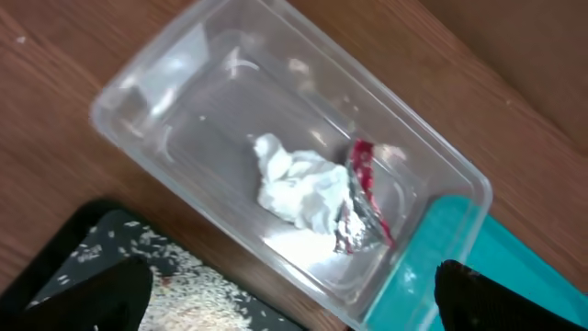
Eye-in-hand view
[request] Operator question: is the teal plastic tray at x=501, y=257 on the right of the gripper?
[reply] Yep
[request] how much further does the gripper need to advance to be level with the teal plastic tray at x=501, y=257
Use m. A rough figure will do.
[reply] 0.23 m
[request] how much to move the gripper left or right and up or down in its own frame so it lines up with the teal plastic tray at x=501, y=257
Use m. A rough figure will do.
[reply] 0.27 m right and 0.21 m down
